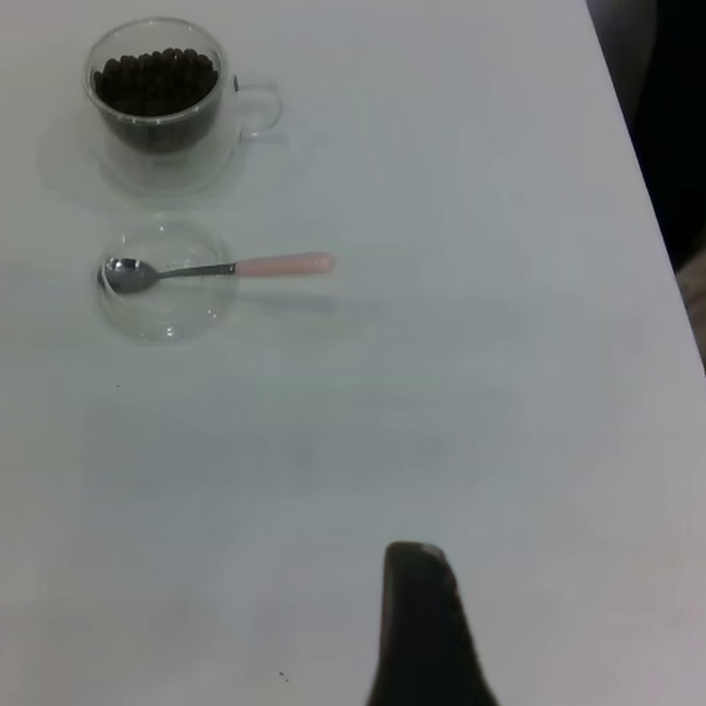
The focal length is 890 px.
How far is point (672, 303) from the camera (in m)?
0.540
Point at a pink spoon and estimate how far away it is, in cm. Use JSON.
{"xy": [128, 275], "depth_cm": 55.3}
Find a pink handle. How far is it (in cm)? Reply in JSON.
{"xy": [308, 264], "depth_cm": 50.4}
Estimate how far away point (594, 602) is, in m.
0.457
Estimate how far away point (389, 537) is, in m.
0.476
